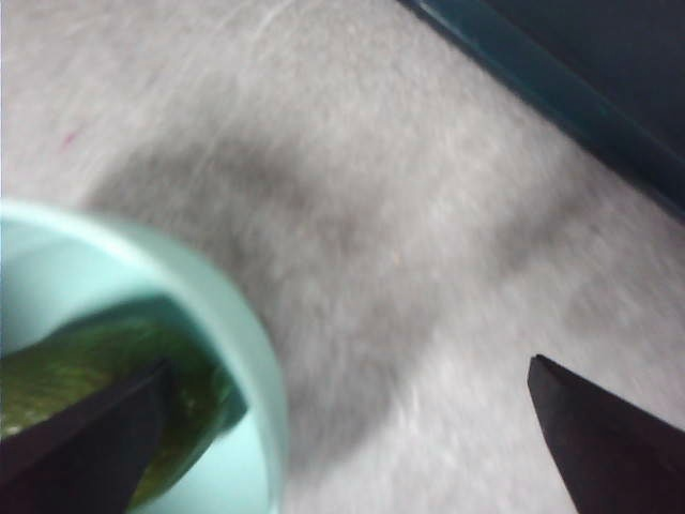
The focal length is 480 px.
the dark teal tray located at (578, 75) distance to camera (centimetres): 12.6
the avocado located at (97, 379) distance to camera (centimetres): 11.3
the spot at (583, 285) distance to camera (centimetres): 13.9
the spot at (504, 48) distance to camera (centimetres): 12.6
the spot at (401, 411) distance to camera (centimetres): 15.5
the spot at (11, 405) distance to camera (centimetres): 10.3
